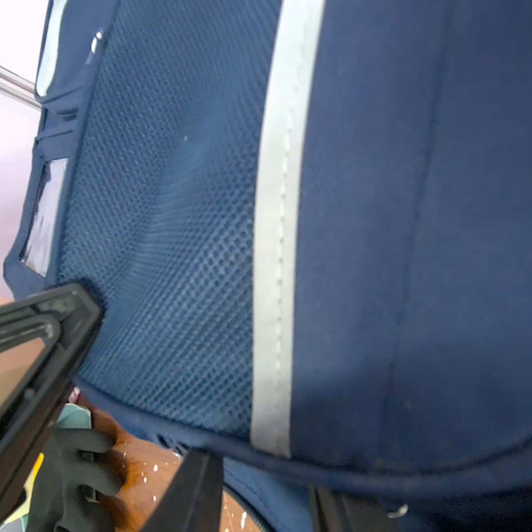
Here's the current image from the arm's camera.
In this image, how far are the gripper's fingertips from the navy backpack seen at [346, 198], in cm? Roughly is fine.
~8 cm
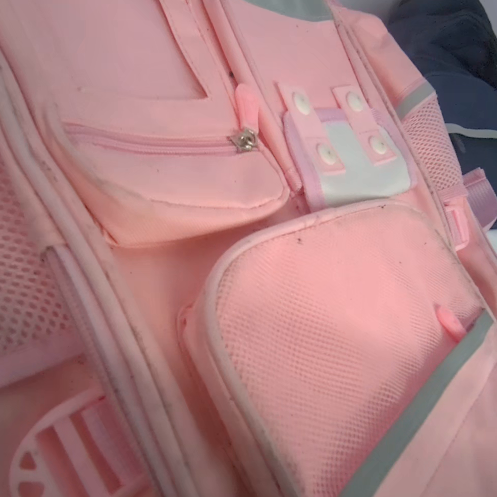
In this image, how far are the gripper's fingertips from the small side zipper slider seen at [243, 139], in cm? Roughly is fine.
~13 cm
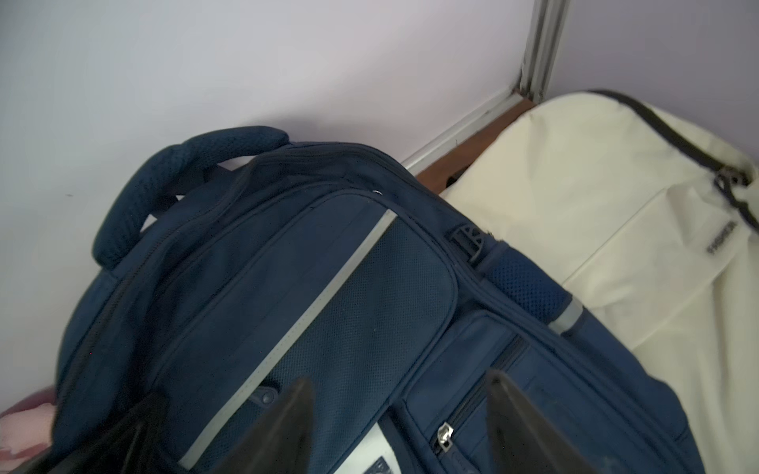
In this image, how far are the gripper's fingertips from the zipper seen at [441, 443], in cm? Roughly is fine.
~16 cm
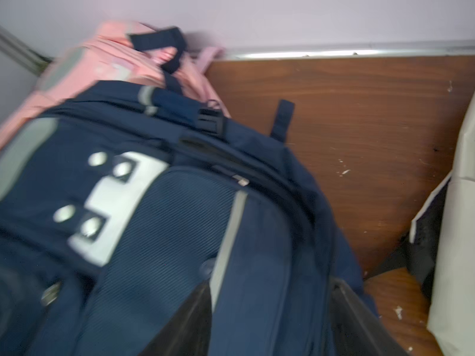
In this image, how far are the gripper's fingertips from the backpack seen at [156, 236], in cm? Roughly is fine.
~13 cm
